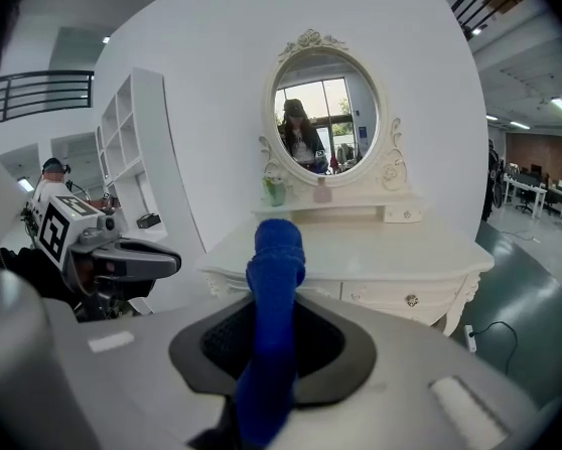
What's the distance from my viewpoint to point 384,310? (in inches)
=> 15.1 in
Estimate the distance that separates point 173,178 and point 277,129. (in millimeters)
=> 770 mm
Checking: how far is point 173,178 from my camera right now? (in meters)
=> 0.871 m
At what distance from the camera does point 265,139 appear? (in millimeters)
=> 623 mm
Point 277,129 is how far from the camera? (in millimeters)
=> 608 mm
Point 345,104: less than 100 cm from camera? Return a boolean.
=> true
